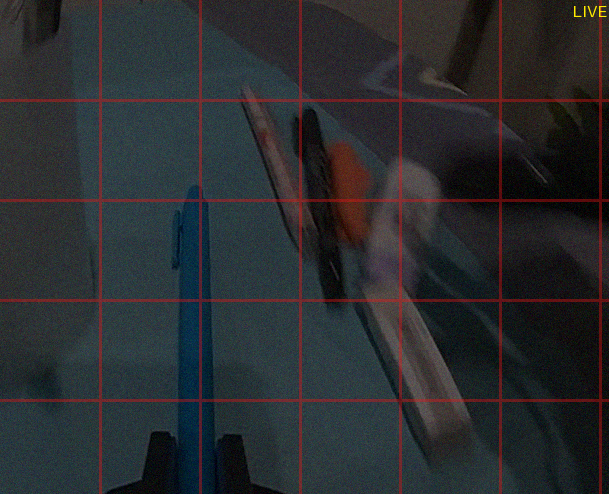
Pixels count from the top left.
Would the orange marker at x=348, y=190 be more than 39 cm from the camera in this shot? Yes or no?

no

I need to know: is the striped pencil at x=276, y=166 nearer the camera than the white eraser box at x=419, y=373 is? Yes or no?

no

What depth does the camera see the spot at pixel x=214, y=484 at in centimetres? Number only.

10.7

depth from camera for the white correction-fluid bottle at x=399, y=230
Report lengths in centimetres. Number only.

19.0

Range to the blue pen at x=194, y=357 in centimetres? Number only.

13.2

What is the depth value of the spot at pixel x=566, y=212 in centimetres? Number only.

12.8

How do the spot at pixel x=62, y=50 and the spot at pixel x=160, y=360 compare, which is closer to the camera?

spot at pixel x=62, y=50

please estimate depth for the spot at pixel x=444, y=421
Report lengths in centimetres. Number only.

13.6

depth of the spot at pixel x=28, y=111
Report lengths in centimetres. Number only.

8.4

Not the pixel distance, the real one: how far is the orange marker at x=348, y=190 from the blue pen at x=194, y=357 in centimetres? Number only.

10.8

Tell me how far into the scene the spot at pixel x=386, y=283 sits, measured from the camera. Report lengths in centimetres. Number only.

17.4

